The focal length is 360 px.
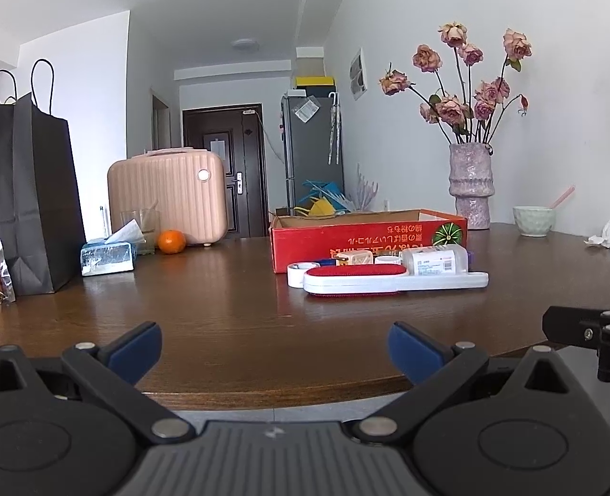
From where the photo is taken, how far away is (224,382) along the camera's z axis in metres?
0.235

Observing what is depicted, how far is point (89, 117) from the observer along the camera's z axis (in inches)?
101.64

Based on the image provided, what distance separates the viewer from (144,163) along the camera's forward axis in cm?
78.6

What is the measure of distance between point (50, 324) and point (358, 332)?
33.8 cm

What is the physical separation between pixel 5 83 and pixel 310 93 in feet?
10.622

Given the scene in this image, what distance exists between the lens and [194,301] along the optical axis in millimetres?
421

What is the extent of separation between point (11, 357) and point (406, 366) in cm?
13.0

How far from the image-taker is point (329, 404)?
0.227 meters

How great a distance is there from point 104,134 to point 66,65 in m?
0.888

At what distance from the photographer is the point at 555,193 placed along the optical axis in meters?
0.791

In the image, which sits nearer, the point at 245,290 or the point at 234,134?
the point at 245,290

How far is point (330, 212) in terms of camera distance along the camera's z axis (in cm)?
296.5

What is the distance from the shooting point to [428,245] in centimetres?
56.0

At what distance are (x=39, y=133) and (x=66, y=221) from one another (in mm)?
176

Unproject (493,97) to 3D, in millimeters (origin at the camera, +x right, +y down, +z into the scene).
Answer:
(487, -374, 753)

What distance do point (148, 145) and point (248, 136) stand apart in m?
1.872

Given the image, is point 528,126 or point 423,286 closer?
point 423,286

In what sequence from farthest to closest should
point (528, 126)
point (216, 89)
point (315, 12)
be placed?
1. point (216, 89)
2. point (315, 12)
3. point (528, 126)

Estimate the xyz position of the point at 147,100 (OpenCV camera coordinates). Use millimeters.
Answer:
(-1639, -1556, 3254)

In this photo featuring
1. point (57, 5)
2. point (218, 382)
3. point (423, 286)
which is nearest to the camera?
point (218, 382)

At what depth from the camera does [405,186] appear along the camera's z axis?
1953mm

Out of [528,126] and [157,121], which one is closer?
[528,126]

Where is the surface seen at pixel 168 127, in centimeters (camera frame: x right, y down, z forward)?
(-173.0, -154.1, 413.0)
